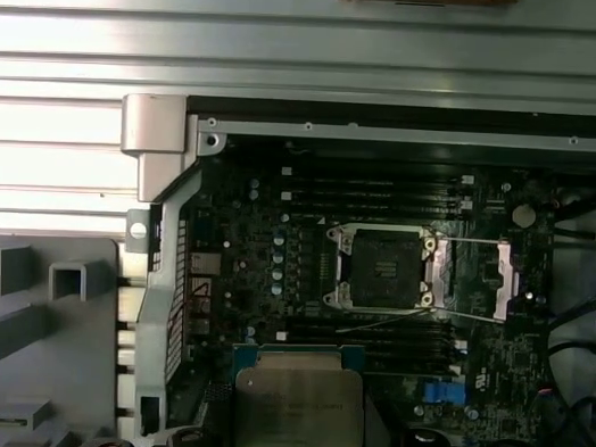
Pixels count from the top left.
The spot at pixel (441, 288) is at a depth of 0.38 m.
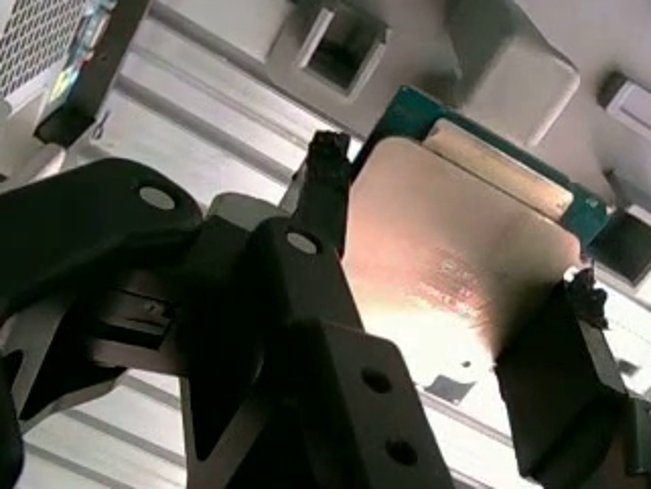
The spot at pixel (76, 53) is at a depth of 0.35 m.
